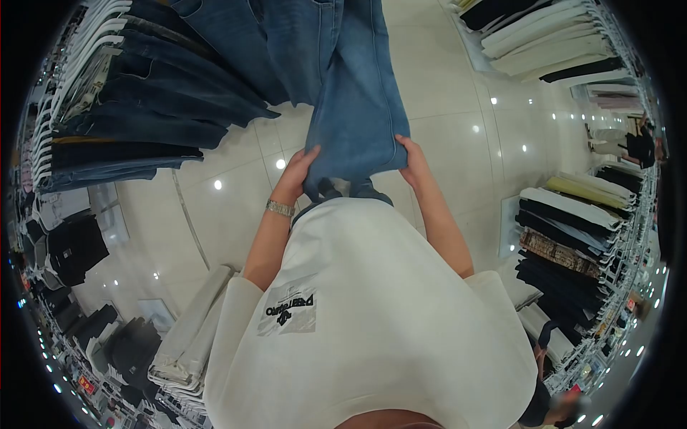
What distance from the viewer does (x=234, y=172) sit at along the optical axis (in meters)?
1.403

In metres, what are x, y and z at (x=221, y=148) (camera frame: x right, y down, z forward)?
(-0.839, -0.431, 1.313)

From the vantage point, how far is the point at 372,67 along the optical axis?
46.1 centimetres

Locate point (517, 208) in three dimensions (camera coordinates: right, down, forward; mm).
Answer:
(1418, -17, 1363)

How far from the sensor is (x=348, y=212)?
39.1cm

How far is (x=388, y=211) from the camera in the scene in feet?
1.340

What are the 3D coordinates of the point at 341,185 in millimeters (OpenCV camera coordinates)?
(-7, -171, 1473)

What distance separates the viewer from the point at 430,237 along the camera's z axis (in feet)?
1.542

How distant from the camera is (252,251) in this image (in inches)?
16.79

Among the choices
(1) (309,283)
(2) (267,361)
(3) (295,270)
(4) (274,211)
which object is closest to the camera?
(2) (267,361)

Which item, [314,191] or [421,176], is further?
[314,191]

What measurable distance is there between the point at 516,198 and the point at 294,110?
1780 mm

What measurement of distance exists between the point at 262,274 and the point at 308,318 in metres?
0.222

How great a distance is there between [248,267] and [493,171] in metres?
1.866

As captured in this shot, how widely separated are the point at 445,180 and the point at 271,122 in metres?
1.309

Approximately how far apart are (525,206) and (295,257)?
185.0cm

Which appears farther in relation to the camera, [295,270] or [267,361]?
[295,270]

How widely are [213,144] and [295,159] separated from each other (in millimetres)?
935

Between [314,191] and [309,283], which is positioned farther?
[314,191]

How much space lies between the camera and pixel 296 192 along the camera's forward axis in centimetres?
48.8

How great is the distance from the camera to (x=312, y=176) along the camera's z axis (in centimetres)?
48.7

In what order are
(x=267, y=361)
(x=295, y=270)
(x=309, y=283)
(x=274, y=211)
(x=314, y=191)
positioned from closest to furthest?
(x=267, y=361) < (x=309, y=283) < (x=295, y=270) < (x=274, y=211) < (x=314, y=191)

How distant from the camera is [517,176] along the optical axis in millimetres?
1429
